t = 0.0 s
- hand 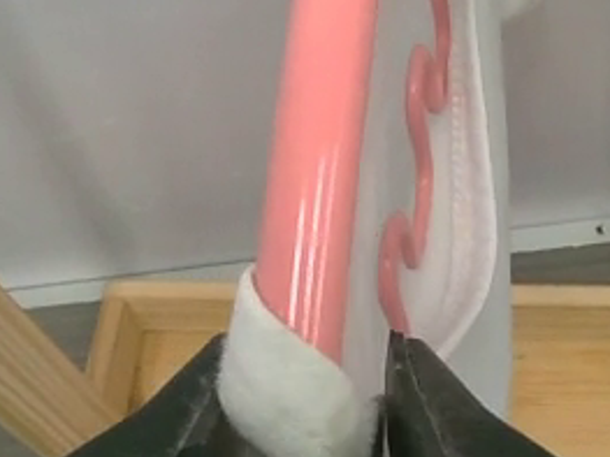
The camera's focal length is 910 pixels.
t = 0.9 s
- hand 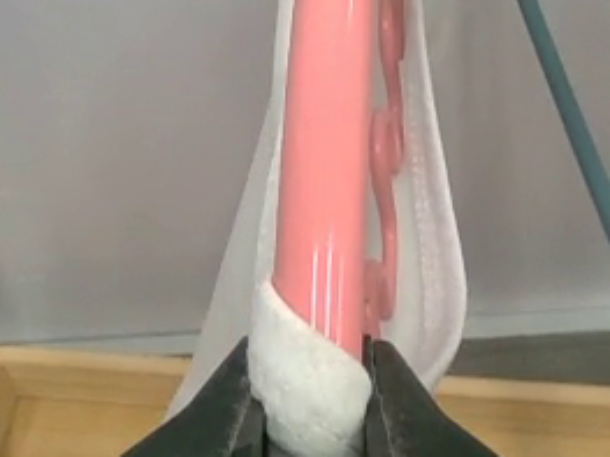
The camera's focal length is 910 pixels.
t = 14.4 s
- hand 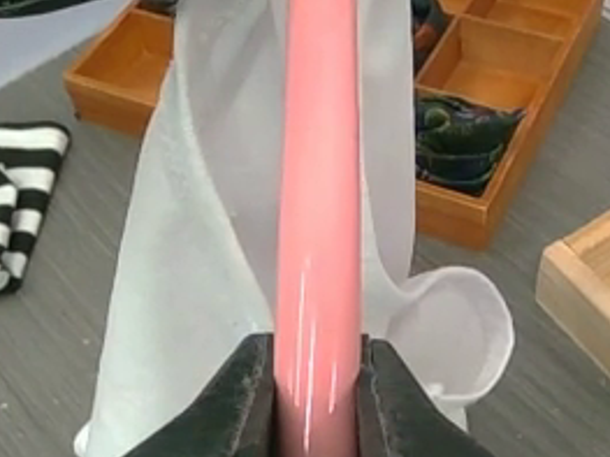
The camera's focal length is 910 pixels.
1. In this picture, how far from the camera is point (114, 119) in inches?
28.2 inches
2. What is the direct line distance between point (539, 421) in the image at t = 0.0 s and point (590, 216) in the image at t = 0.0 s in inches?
6.8 inches
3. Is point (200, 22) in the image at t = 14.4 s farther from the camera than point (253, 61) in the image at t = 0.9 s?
No
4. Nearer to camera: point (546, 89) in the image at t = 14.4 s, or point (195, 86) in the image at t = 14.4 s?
Point (195, 86) in the image at t = 14.4 s
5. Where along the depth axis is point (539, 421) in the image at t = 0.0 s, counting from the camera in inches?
22.6 inches
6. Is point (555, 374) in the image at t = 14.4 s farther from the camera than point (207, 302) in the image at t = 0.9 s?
No
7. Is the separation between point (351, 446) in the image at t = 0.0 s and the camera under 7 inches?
Yes
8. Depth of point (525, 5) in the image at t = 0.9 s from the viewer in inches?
12.9 inches
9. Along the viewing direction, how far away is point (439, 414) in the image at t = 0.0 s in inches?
4.1 inches
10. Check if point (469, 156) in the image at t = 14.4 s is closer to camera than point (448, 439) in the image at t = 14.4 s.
No
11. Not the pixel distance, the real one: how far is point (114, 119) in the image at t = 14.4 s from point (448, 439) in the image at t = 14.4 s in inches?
25.6 inches
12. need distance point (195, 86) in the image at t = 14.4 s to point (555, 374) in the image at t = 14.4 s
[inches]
17.0 inches
